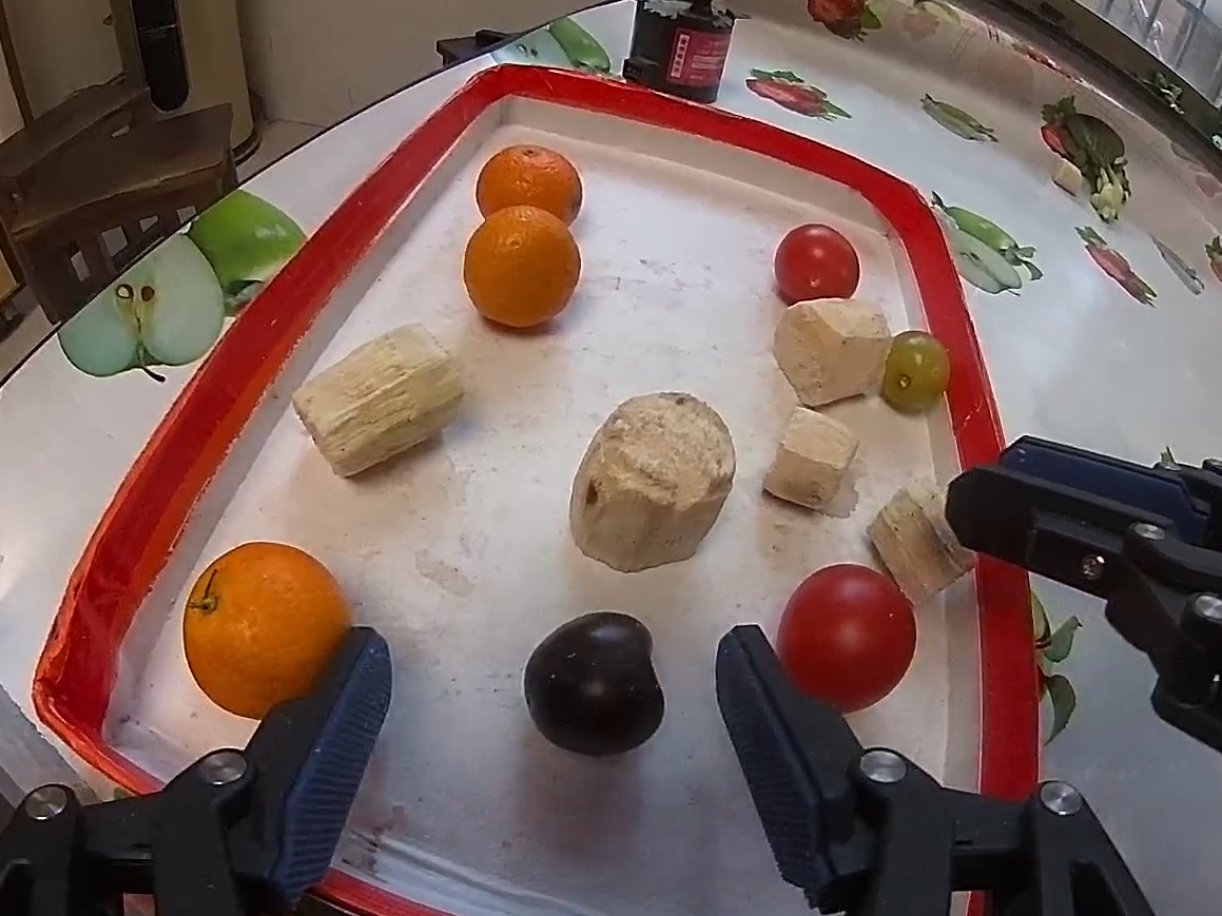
**Which direction, left or right, must x grow across the image so that the small orange near (264, 628) gets a larger x than the round dark purple plum?**
left

**Would the NumPy slice img[:, :img.shape[1] // 2] include the small orange near (264, 628)?**
yes

**Scanning the picture right to left like Arabic text, which would you reach first, the round dark purple plum or the shiny red tomato near (846, 636)?**
the shiny red tomato

